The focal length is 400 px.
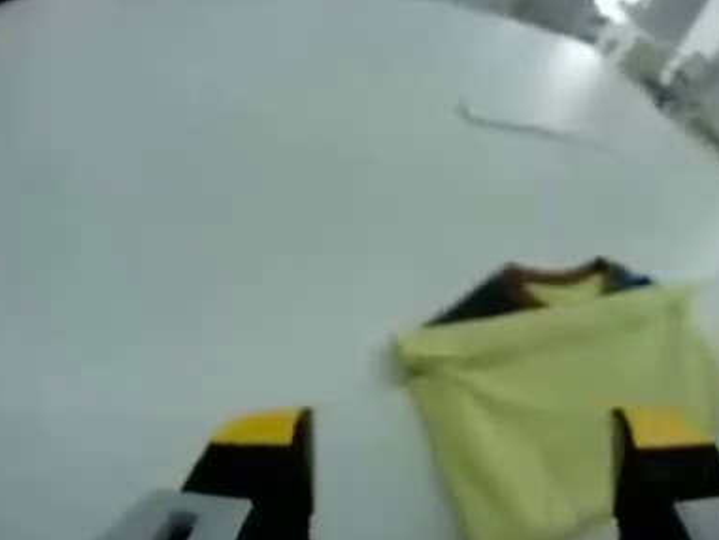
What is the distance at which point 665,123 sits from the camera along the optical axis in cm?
75.9

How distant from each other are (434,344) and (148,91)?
436mm

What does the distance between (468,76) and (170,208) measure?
1.682 ft

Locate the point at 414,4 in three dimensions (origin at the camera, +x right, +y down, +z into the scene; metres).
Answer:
(0.096, -0.624, 0.798)

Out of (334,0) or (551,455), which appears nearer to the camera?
(551,455)

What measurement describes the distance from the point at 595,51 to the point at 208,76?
1.204 m

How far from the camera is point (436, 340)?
28.1cm

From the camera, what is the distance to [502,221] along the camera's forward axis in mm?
389

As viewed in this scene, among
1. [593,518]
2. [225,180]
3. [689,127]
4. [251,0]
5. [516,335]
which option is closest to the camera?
[593,518]

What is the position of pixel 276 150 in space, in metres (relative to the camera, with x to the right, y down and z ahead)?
(-0.087, -0.117, 0.387)

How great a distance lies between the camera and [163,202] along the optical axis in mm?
322

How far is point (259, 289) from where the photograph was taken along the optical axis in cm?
29.3

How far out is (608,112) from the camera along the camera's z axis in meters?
0.673

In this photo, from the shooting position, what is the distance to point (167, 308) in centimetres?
26.8

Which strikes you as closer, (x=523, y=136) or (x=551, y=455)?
(x=551, y=455)

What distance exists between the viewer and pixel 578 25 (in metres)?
1.815

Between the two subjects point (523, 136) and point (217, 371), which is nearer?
point (217, 371)

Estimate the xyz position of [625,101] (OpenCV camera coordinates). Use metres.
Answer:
(0.635, -0.420, 0.762)

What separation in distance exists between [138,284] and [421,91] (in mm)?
441

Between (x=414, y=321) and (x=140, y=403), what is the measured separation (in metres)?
0.208

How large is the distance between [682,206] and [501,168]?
0.375m

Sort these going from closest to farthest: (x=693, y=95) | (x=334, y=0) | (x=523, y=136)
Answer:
(x=523, y=136) → (x=334, y=0) → (x=693, y=95)

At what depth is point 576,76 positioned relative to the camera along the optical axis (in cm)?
75.9
